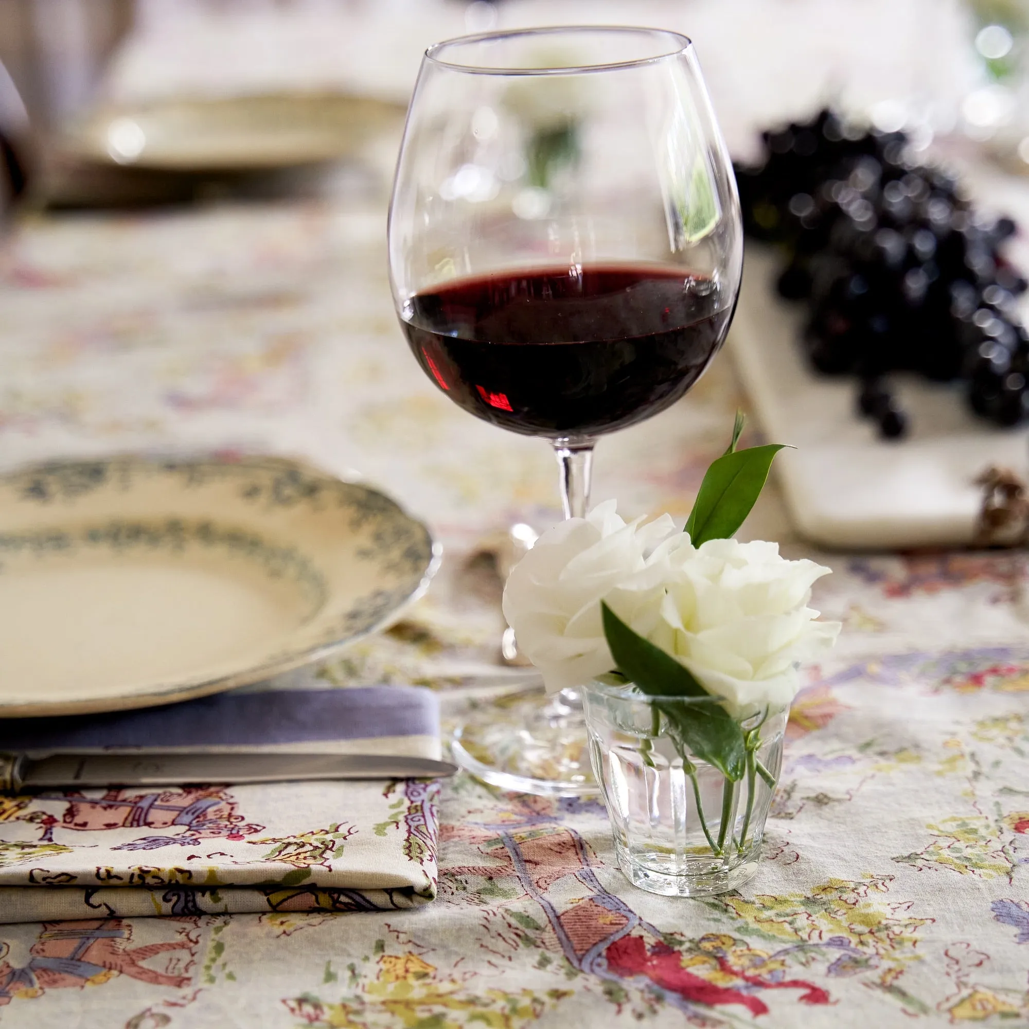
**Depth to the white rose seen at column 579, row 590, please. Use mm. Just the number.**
487

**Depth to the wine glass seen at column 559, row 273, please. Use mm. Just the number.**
593

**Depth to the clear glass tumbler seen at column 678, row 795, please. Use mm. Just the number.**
509

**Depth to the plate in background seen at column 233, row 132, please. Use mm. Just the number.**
1328

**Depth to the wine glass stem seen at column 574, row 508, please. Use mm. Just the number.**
619

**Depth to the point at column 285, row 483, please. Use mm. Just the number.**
732

